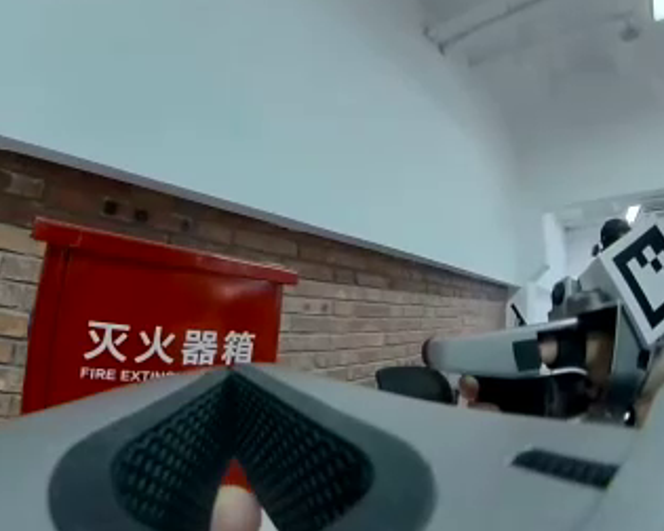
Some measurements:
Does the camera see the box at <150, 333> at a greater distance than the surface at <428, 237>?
No.
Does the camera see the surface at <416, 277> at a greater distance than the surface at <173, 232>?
Yes.
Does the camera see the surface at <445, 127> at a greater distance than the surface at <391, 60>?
Yes.
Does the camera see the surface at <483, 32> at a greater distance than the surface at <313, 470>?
Yes.
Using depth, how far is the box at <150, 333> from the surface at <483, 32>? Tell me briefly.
Close to 2.4 metres.
